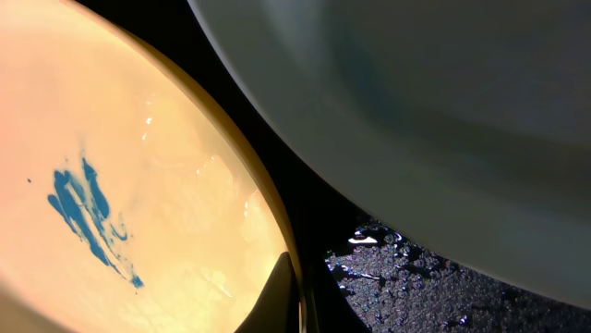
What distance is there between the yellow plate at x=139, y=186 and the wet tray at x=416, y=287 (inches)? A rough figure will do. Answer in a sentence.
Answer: I get 4 inches.
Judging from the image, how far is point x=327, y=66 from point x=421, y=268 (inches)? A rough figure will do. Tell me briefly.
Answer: Just about 3 inches.
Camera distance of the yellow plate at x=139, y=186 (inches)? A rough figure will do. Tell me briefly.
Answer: Around 4 inches.
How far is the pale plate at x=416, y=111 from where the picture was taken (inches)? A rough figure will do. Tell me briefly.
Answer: Somewhere near 3 inches.
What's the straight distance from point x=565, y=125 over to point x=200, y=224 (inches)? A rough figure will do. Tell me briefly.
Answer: Roughly 4 inches in a straight line.
